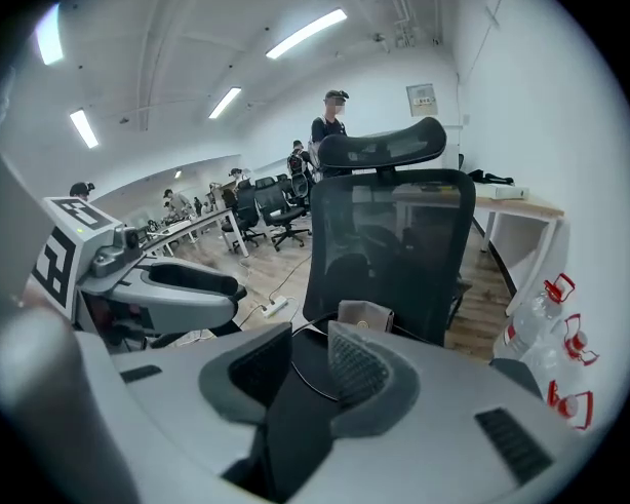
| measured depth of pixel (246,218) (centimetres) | 235 |
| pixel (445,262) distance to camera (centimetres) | 33 |
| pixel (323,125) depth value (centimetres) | 128 |
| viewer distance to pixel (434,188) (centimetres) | 36 |
